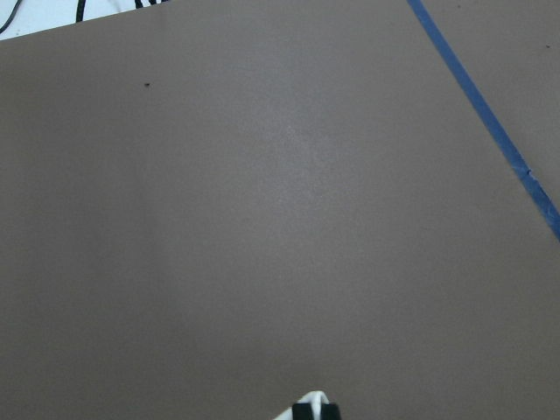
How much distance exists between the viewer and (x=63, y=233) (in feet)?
0.788

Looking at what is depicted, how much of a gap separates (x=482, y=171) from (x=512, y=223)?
37 millimetres

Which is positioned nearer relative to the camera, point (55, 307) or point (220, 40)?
point (55, 307)

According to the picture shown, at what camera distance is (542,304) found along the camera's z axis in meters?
0.218

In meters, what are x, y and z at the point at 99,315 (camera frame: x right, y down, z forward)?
(-0.099, 0.058, 0.219)

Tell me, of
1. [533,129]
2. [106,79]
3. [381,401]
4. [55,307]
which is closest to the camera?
[381,401]

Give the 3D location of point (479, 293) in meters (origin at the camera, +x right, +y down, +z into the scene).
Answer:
(0.109, 0.047, 0.222)

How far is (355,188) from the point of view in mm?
250

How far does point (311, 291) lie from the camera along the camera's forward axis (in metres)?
0.223

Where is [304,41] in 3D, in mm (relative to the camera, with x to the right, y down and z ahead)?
(17, -125, 303)

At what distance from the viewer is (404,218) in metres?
0.241

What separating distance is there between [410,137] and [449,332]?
12.4 centimetres

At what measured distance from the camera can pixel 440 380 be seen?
20.3 cm

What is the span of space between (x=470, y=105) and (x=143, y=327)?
0.250 metres

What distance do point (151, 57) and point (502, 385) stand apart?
0.303 meters

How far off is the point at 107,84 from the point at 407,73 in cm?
21.4

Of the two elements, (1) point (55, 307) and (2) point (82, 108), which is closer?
(1) point (55, 307)

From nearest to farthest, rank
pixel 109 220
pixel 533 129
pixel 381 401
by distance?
pixel 381 401 < pixel 109 220 < pixel 533 129

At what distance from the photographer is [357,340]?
8.35 inches

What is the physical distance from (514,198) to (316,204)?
12.1 centimetres

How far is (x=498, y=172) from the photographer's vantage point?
25.3 centimetres

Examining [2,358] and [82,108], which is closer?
[2,358]

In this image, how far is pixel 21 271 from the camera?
0.756ft
